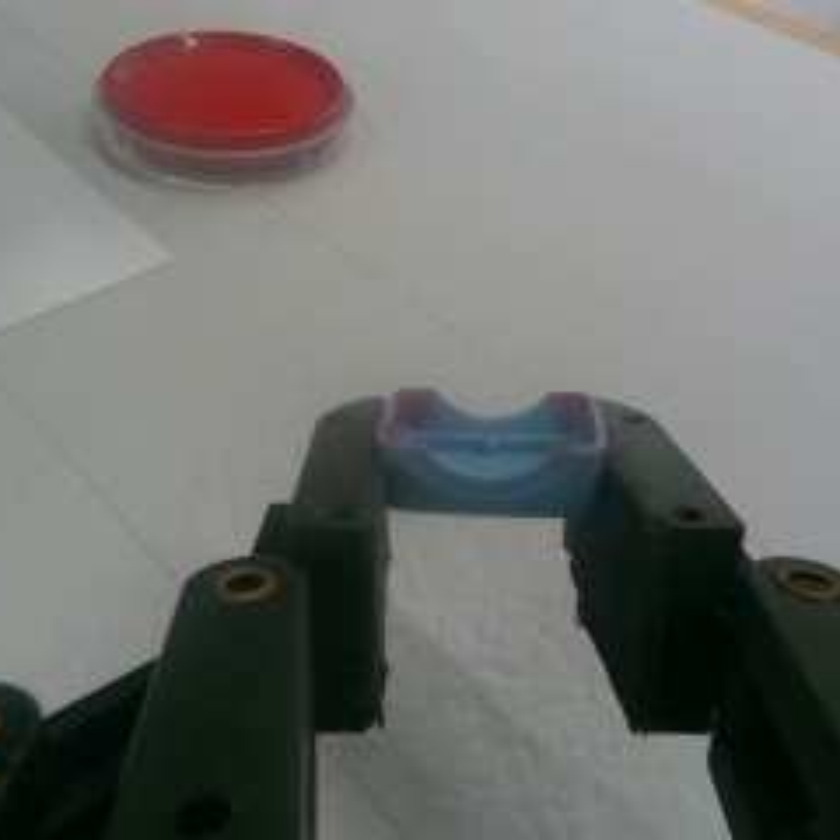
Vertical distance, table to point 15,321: 0 centimeters
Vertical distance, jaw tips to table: 4 centimeters
